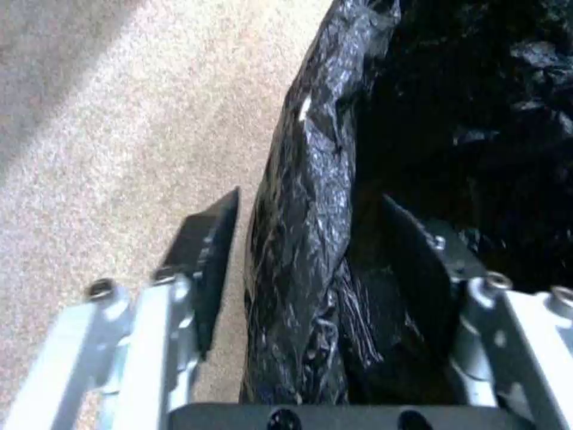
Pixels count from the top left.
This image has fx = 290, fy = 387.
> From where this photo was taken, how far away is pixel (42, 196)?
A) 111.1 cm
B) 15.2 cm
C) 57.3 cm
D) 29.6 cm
D) 29.6 cm
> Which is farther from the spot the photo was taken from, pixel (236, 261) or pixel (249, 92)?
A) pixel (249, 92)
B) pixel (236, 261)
A) pixel (249, 92)
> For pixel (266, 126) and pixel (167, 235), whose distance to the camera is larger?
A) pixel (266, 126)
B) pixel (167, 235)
A) pixel (266, 126)
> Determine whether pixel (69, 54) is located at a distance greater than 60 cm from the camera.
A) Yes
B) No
B) No
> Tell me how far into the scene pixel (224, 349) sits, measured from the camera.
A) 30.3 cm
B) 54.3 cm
A) 30.3 cm
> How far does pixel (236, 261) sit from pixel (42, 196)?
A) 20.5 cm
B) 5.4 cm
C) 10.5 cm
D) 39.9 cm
A) 20.5 cm
